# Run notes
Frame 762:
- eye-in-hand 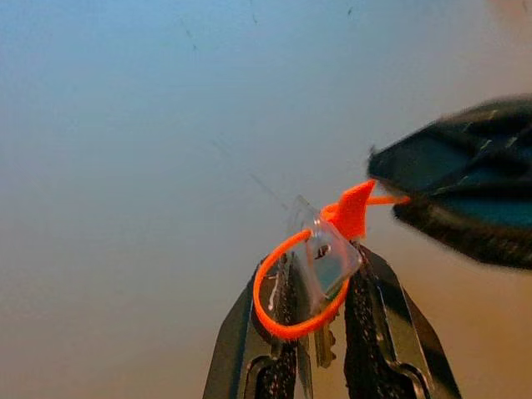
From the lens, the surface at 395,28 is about 20.3 centimetres away.
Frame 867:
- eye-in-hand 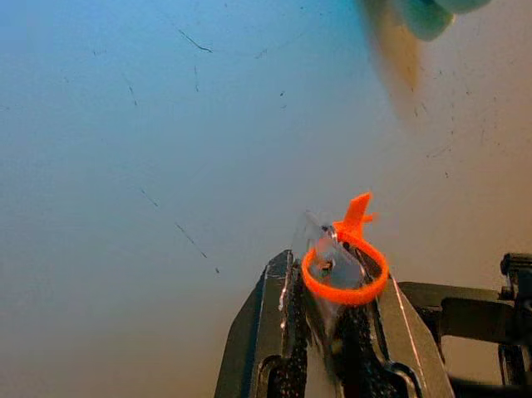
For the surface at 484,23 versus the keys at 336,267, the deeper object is the surface at 484,23.
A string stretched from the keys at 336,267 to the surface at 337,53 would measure 18.3 centimetres.
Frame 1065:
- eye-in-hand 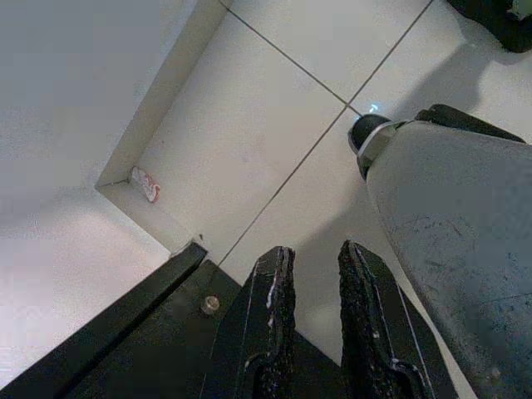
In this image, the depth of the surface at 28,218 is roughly 48.1 centimetres.
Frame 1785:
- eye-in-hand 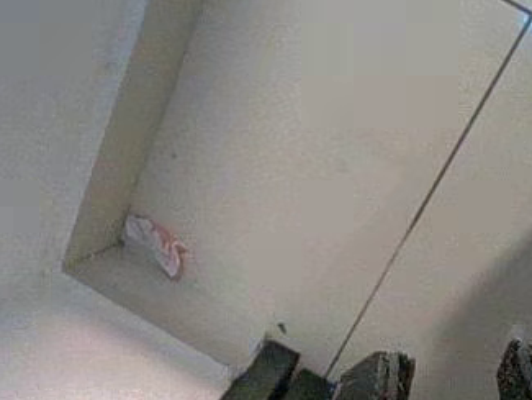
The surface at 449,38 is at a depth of 57.6 centimetres.
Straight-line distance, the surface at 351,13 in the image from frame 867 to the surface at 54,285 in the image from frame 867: 25.0 centimetres.
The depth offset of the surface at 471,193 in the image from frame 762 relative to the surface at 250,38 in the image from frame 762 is -10.9 centimetres.
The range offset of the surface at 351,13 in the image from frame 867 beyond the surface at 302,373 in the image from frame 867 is 15.4 centimetres.
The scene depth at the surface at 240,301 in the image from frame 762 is 8.2 centimetres.
